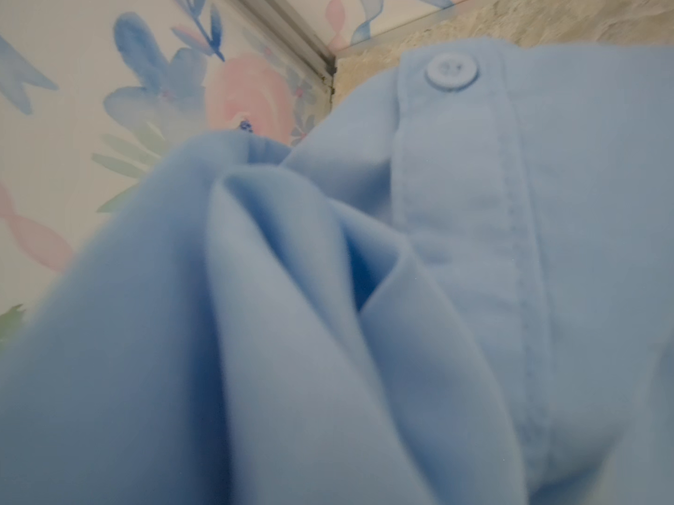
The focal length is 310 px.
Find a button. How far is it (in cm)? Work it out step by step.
Pixel: (451, 72)
Edges: (425, 72), (478, 72)
Span in pixels = 478 - 425 = 53 px
True span ≈ 1.4 cm
Distance = focal length * true span / span in pixels = 310 * 1.4 / 53 = 8.2 cm
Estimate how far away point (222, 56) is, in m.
0.337
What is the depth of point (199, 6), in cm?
31.5
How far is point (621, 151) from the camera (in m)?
0.067
